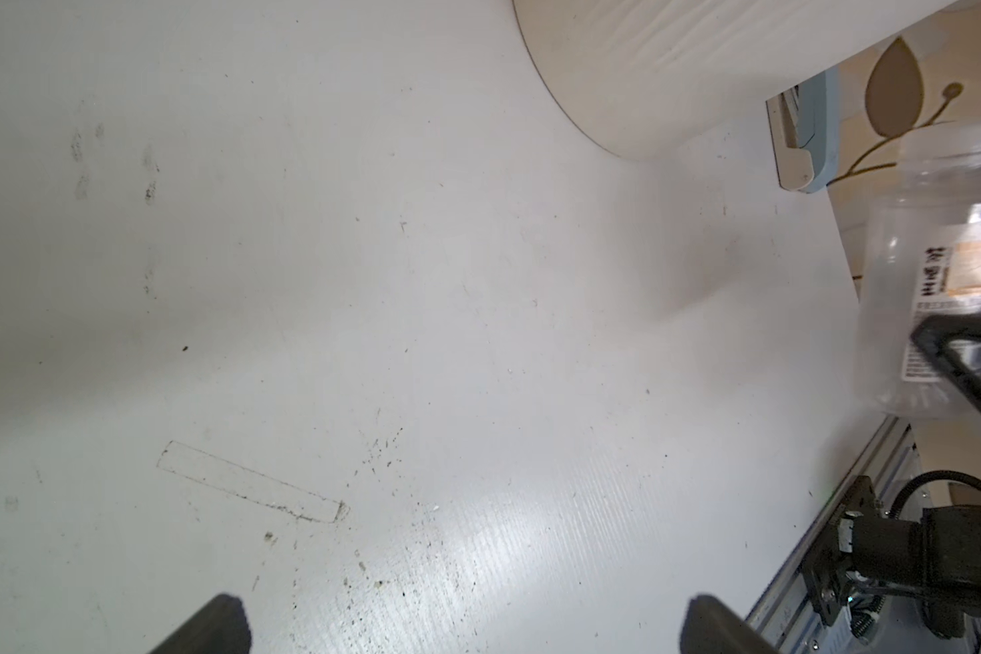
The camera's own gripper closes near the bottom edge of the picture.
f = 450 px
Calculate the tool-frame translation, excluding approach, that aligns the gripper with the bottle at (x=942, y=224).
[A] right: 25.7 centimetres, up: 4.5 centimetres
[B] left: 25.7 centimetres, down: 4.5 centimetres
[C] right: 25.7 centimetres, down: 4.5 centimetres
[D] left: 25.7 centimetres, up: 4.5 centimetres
[A]
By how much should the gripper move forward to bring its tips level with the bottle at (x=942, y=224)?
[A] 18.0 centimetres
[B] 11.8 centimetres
[A]
